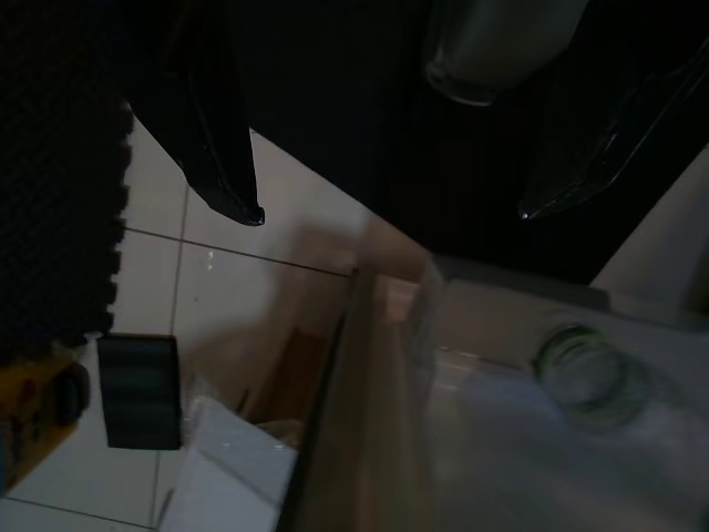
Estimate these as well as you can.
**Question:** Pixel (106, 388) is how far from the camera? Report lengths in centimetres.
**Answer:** 76.2 centimetres

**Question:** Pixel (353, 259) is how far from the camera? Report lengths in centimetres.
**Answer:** 70.0 centimetres

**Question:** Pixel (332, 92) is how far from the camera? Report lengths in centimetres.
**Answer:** 64.0 centimetres

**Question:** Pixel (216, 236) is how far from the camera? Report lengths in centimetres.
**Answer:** 70.4 centimetres

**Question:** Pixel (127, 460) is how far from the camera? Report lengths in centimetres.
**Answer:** 82.4 centimetres

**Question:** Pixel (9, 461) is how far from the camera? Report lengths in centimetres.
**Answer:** 62.7 centimetres

